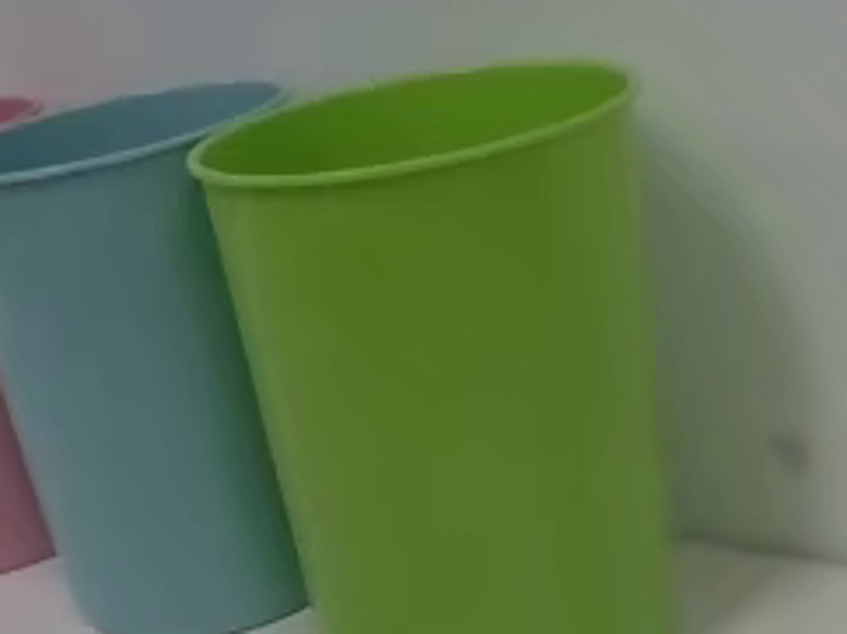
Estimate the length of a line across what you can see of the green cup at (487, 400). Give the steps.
Real size ≈ 14.0 cm
Edges: (266, 420), (650, 386)
Apparent size = √((650 - 266)² + (420 - 386)²) = 386 px
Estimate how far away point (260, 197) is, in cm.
45.0
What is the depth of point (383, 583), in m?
0.508
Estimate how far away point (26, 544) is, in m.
0.724
